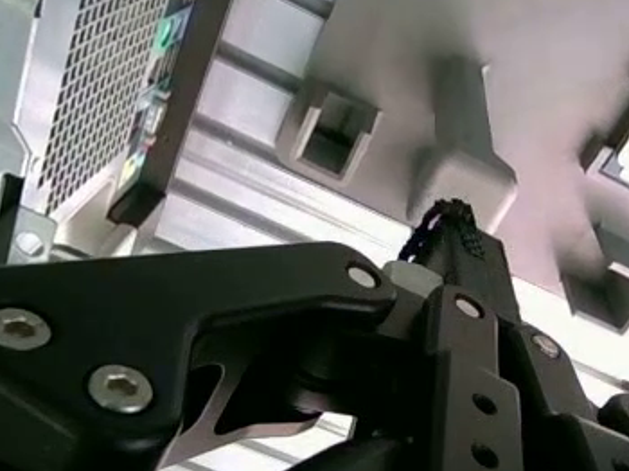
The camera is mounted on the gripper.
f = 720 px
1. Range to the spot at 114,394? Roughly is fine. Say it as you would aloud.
eight centimetres
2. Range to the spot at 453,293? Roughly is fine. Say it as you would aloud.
twelve centimetres
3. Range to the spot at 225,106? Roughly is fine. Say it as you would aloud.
thirty-eight centimetres
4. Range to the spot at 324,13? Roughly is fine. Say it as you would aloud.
thirty-five centimetres
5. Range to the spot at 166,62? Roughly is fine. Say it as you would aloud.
thirty-four centimetres
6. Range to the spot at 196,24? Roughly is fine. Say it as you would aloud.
thirty-four centimetres
